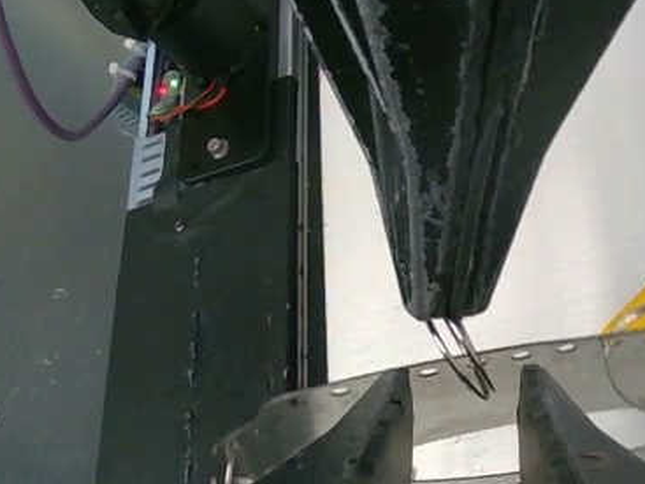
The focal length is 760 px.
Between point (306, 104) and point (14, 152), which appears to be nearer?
point (306, 104)

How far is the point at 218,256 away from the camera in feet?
1.59

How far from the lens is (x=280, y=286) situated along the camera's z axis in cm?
45.2

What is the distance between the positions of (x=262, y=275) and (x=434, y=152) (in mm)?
361

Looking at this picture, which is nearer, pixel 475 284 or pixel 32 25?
pixel 475 284

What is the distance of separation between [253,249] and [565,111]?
1.239ft

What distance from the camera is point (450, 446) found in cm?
35.4

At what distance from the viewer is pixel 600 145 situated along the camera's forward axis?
0.38 m

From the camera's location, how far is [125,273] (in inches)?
20.52

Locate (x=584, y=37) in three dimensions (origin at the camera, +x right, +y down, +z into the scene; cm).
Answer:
(3.4, -2.6, 9.5)

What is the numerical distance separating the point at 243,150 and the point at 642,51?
25.1 cm

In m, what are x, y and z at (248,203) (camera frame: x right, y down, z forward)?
(-0.043, -0.023, 0.491)

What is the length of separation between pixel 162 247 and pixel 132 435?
12.1cm

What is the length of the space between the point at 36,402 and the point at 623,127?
39.8 centimetres

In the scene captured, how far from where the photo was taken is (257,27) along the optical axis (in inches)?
21.47

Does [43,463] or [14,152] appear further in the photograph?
[14,152]

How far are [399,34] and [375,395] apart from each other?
0.06 meters

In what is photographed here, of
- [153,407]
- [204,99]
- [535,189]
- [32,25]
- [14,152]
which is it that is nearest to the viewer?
[535,189]

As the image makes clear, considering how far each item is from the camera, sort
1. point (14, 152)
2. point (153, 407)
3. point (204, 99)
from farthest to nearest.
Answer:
point (14, 152), point (204, 99), point (153, 407)

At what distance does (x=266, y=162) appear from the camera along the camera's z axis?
19.60 inches

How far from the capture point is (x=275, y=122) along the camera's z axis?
0.51m

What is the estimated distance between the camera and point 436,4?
0.09 meters

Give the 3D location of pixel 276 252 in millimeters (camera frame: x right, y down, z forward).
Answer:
(-25, 7, 464)
